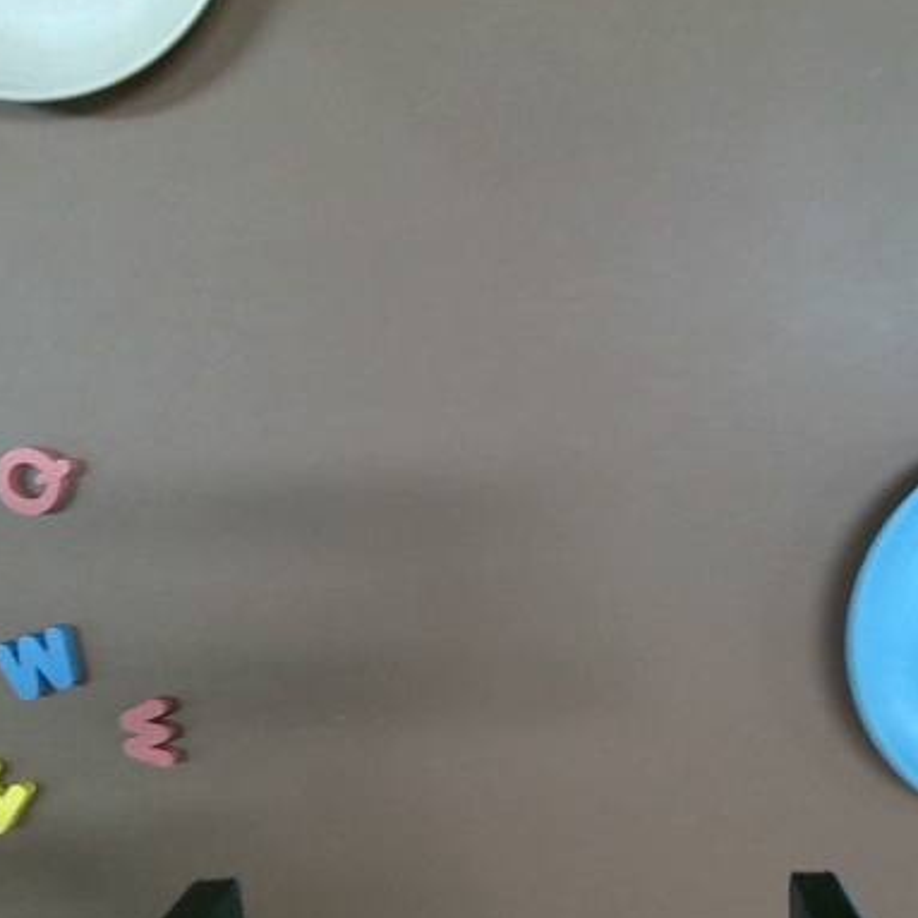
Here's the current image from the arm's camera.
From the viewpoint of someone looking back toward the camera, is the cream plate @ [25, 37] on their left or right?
right
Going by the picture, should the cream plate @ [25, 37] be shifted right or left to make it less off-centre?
right
